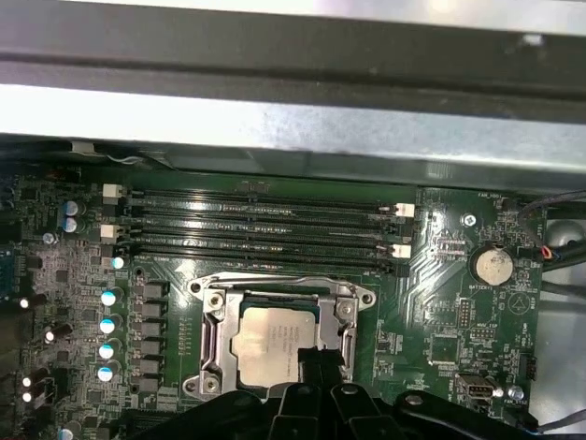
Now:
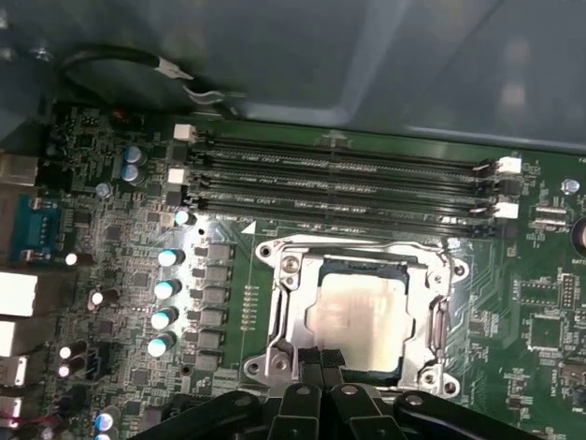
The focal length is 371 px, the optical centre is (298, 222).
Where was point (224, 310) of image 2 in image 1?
[162, 339]
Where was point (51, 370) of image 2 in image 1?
[19, 393]
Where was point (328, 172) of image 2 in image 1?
[247, 217]
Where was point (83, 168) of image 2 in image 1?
[30, 219]
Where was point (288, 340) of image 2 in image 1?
[217, 363]
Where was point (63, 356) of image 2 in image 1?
[25, 384]
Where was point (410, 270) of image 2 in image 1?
[321, 302]
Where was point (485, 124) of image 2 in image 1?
[381, 173]
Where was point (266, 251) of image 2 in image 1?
[197, 286]
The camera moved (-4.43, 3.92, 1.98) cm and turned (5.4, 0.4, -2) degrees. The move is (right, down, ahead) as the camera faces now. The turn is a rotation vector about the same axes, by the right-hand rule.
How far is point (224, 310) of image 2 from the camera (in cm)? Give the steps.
Match in image 1: (162, 339)
Lens distortion: small
Corrected for the turn = (162, 339) rotated by (-5.4, -0.4, 2) degrees = (149, 374)
Parallax in x = 149 - 224 = -75 px
Pixels from centre = 149 - 298 = -149 px
Depth = (focal length × move right - pixels from centre × move ahead) / parallax = (371 × (-4.43) - (-149) × 1.98) / (-75) = (-1643.53 - (-295.02)) / (-75) = -1348.51 / (-75) = 18.0 cm
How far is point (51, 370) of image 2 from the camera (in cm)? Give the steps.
Match in image 1: (19, 393)
Lens distortion: small
Corrected for the turn = (19, 393) rotated by (-5.4, -0.4, 2) degrees = (-6, 428)
Parallax in y = 428 - 370 = 58 px
Pixels from centre = 428 - 222 = 206 px
Depth = (focal length × move down - pixels from centre × move ahead) / parallax = (371 × 3.92 - 206 × 1.98) / 58 = (1454.32 - 407.88) / 58 = 1046.44 / 58 = 18.0 cm
